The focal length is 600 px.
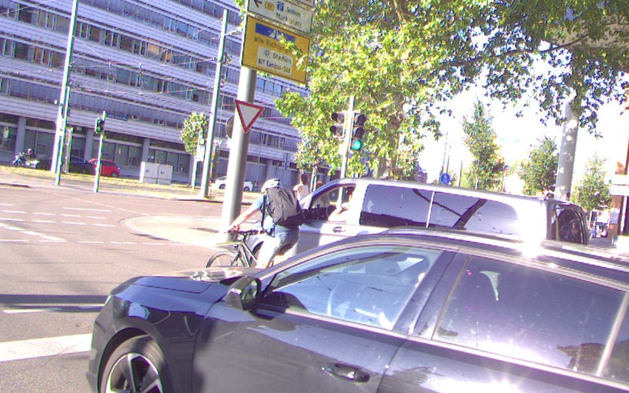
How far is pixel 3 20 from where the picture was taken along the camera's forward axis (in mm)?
58515

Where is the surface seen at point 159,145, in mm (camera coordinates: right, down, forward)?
(-16651, -5412, 70930)

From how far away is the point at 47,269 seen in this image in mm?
9298

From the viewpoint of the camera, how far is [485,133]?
120 ft

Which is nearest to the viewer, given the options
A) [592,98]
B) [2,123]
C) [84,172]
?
[592,98]

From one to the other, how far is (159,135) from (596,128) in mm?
57039

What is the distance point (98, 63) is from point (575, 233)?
208ft

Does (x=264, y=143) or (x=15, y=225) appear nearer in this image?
(x=15, y=225)

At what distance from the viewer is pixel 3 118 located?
6036 cm

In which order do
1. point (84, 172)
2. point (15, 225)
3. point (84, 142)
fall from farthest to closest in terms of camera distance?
point (84, 142)
point (84, 172)
point (15, 225)

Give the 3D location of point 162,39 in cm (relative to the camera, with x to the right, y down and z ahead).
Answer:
(-1569, -1609, 6866)

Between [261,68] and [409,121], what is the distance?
4.27 m

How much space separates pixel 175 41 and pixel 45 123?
1573 cm

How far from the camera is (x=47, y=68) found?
201 ft

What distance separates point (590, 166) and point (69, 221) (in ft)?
149

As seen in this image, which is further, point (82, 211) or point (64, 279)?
point (82, 211)

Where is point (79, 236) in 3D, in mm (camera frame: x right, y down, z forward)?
(-4844, 834, 13814)

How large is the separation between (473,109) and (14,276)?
32924mm

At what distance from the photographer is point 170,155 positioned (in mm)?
72431

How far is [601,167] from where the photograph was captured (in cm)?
4966

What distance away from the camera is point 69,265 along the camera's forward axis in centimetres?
999

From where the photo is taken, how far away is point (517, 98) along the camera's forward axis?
17761mm
